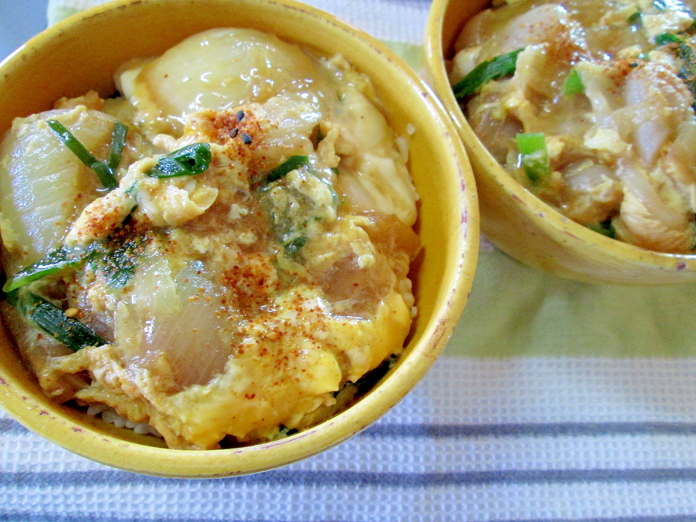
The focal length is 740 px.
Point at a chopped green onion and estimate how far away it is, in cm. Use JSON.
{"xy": [54, 321], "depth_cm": 20.9}
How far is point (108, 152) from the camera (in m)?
0.231
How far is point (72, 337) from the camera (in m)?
0.210
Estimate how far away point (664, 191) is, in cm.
24.6
